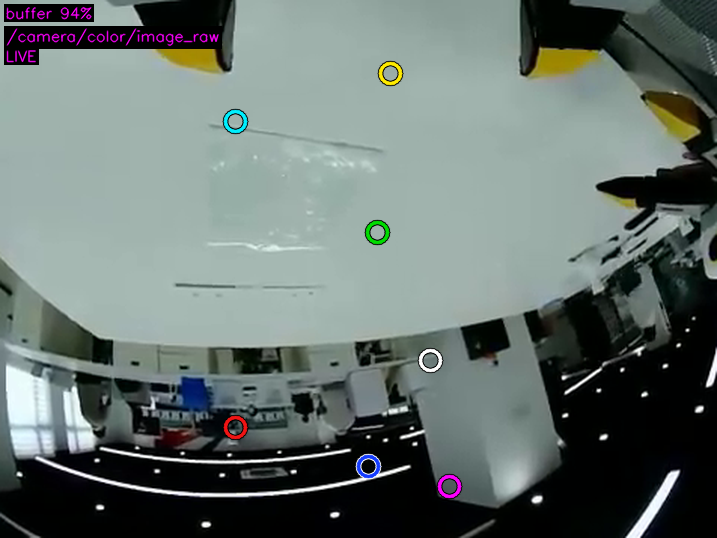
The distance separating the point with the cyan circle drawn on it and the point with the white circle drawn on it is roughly 2.81 m.
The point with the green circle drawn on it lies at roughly 0.46 m from the camera.
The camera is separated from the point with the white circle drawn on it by 2.77 m.
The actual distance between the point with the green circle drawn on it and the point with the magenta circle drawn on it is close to 3.13 m.
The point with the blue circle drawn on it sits 4.90 m from the camera.
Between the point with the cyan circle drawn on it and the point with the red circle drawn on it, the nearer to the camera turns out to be the point with the cyan circle drawn on it.
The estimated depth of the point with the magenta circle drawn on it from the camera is 2.51 m.
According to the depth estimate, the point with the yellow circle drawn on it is 0.22 m from the camera.
